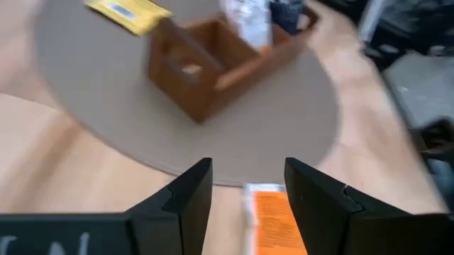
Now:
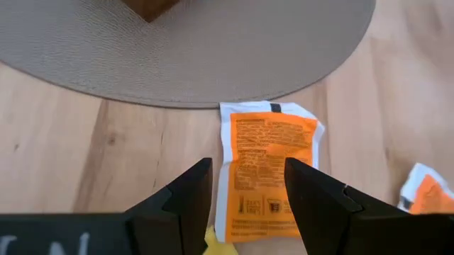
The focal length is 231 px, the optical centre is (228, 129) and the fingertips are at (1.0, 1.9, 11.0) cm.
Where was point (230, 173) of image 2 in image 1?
[255, 234]
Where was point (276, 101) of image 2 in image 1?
[283, 184]
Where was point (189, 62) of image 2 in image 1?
[223, 153]
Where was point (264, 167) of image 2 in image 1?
[279, 231]
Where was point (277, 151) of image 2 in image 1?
[287, 220]
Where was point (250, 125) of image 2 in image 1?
[268, 200]
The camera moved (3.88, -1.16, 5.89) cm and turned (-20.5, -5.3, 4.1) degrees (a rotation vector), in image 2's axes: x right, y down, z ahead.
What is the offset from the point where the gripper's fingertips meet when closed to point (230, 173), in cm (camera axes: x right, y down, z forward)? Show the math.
Match in image 1: (255, 234)
Lens distortion: small
With the camera's turn undone = (255, 234) rotated by (20.5, 5.3, -4.1) degrees = (278, 143)
Shift in x = 278 − 230 = 48 px
Pixels from centre = 278 − 228 = 50 px
Depth = (focal length × move right − pixels from centre × move ahead) ÷ shift = (231 × 3.88 − 50 × 5.89) ÷ 48 = (896.28 − 294.5) ÷ 48 = 601.78 ÷ 48 = 12.5 cm
Right of the camera = (x − centre x) × depth ÷ focal length = (230 − 228) × 12.5 ÷ 231 = 0.1 cm
Down from the camera = (y − centre y) × depth ÷ focal length = (173 − 129) × 12.5 ÷ 231 = 2.4 cm
Offset = (right, down, depth) − fingertips = (0.1, 2.4, 12.5) − (1.0, 1.9, 11.0) = (-0.9, 0.5, 1.5) cm
Between the fingers? maybe
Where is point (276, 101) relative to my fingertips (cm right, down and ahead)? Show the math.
Match in image 1: (283, 184)
Lens distortion: small
With the camera's turn undone = (283, 184) rotated by (20.5, 5.3, -4.1) degrees = (306, 96)
Shift in x = 306 − 276 = 30 px
Pixels from centre = 306 − 228 = 78 px
Depth = (focal length × move right − pixels from centre × move ahead) ÷ shift = (231 × 3.88 − 78 × 5.89) ÷ 30 = (896.28 − 459.42) ÷ 30 = 436.86 ÷ 30 = 14.6 cm
Right of the camera = (x − centre x) × depth ÷ focal length = (276 − 228) × 14.6 ÷ 231 = 3.0 cm
Down from the camera = (y − centre y) × depth ÷ focal length = (101 − 129) × 14.6 ÷ 231 = -1.8 cm
Offset = (right, down, depth) − fingertips = (3.0, -1.8, 14.6) − (1.0, 1.9, 11.0) = (2.0, -3.7, 3.6) cm
Between the fingers? no
